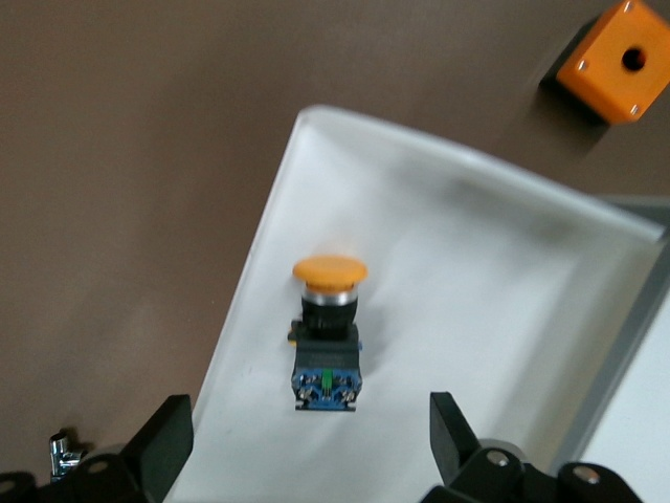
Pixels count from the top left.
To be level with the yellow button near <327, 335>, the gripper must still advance 11 cm.
